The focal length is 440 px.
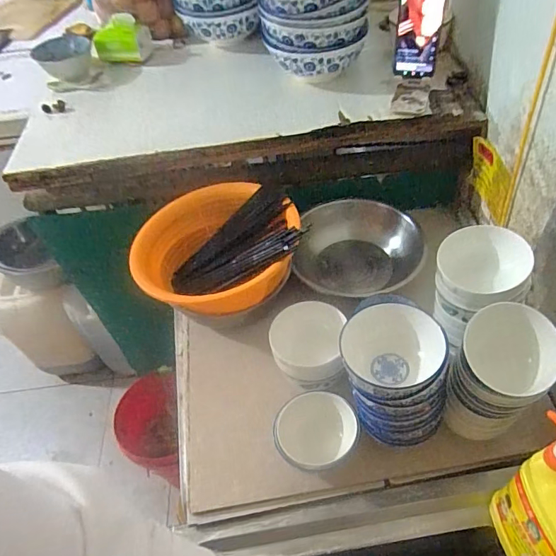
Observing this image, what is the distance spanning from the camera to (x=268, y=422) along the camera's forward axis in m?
0.691

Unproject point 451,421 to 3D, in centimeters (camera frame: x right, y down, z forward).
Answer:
(25.9, 21.7, 61.1)

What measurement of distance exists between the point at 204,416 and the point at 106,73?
0.837 meters

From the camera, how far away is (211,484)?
640 millimetres

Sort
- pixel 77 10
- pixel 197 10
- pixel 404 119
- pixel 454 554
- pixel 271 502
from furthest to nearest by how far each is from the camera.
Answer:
pixel 77 10 → pixel 197 10 → pixel 404 119 → pixel 454 554 → pixel 271 502

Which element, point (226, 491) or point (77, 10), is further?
point (77, 10)

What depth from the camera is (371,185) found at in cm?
101.2

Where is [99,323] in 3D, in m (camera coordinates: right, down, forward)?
(-0.581, 0.175, 1.541)

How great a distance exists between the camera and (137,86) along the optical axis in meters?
1.132

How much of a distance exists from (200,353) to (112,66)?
73.9 centimetres

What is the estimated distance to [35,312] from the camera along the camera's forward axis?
1592mm

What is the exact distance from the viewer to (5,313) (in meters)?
1.631

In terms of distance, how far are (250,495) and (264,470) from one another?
41 mm

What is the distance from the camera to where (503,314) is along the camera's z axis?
0.531 meters

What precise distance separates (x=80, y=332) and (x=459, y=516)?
1375mm

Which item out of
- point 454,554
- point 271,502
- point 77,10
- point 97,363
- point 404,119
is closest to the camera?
point 271,502

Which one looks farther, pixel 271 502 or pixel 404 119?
pixel 404 119

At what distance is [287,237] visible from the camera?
0.750m

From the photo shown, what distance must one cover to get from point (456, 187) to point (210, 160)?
516 mm

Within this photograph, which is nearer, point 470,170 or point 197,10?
point 470,170

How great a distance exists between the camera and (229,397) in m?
0.742

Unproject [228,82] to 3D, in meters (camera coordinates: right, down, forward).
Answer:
(-0.097, -0.403, 1.085)

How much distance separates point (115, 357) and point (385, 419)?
1353 mm
